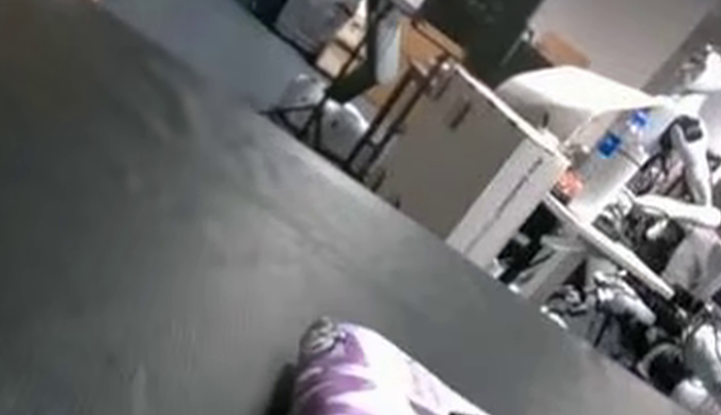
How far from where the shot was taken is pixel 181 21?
167.66 inches

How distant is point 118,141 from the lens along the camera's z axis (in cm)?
35.2

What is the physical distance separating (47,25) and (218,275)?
22.7 cm

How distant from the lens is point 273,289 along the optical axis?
326 mm

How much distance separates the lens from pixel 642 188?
115.03 inches

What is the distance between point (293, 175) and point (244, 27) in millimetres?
5152

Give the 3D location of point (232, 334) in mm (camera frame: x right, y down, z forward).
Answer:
(-53, 52, 271)

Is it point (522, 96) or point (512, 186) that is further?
point (522, 96)

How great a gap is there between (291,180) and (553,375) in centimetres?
24.4

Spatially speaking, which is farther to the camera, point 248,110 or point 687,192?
point 687,192

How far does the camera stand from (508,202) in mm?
1330

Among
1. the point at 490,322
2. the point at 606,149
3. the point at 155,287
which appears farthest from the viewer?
the point at 606,149

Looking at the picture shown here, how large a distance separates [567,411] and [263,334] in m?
0.264

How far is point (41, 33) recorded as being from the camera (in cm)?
40.5

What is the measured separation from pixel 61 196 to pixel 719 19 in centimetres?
742.3

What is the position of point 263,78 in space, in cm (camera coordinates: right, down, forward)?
(-62.9, -81.1, 437.4)

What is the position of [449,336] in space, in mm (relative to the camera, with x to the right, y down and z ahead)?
(57, 83, 428)

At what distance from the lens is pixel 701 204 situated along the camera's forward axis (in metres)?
2.672

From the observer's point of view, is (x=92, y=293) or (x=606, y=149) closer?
(x=92, y=293)

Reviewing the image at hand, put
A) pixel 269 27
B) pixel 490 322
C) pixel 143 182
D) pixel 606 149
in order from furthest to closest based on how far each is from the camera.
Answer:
pixel 269 27
pixel 606 149
pixel 490 322
pixel 143 182

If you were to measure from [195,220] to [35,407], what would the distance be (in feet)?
0.541

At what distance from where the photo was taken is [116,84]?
0.417m

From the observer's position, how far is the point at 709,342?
165.4cm
